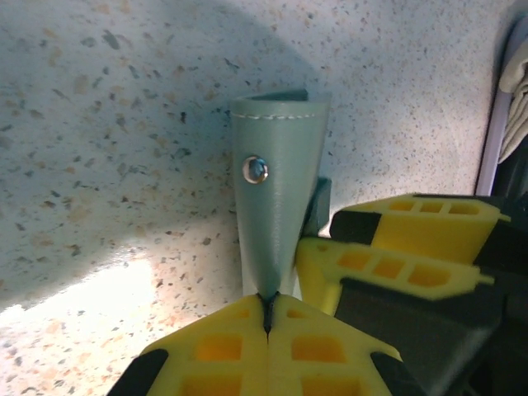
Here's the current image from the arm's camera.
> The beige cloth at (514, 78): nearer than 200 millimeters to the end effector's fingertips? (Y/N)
N
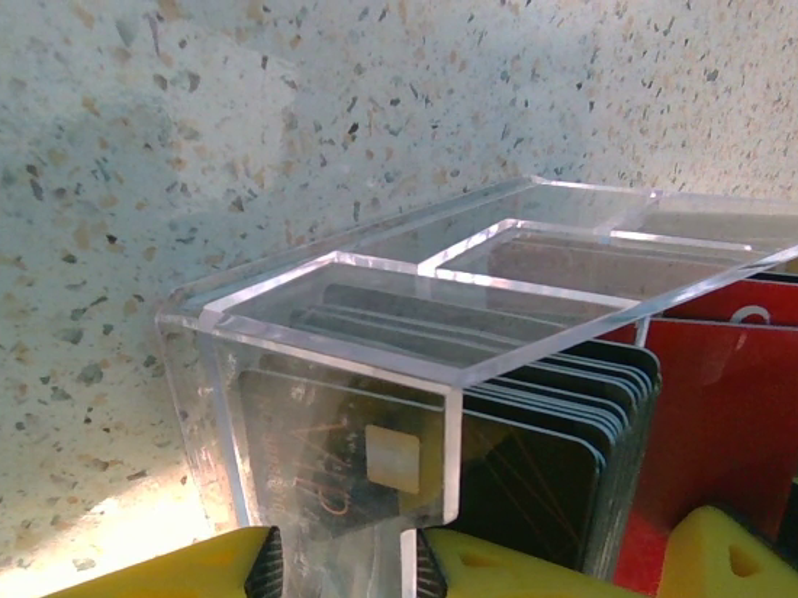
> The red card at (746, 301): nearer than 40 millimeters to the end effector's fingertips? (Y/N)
N
